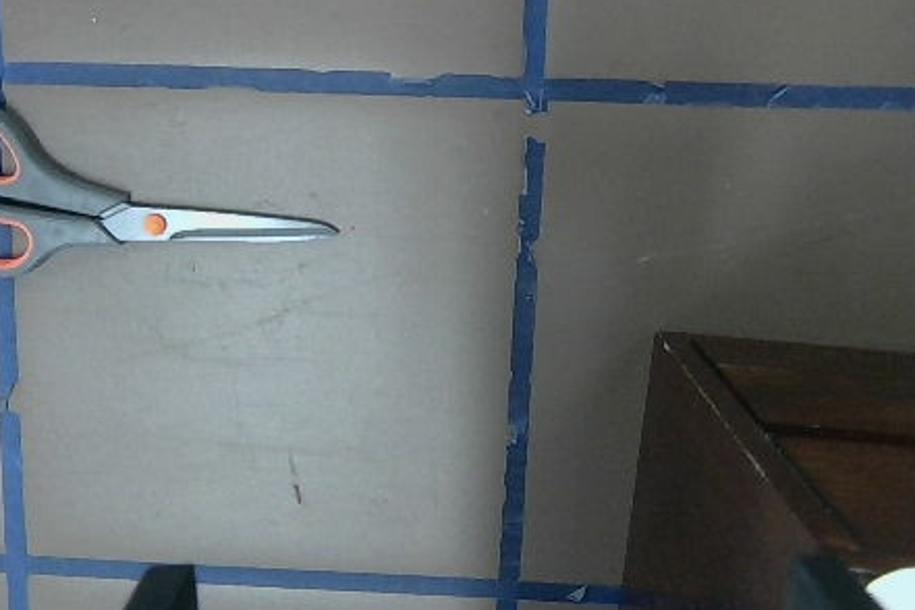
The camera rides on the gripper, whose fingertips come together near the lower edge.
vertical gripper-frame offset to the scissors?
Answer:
The TCP, moving up or down in the tool frame to center on the scissors, needs to go 0.043 m up.
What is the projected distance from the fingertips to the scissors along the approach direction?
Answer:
Depth-wise, along the approach, the scissors lie in front of the fingers by 0.284 m.
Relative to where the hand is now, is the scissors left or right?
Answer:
The side of the gripper that the scissors is on is the left.
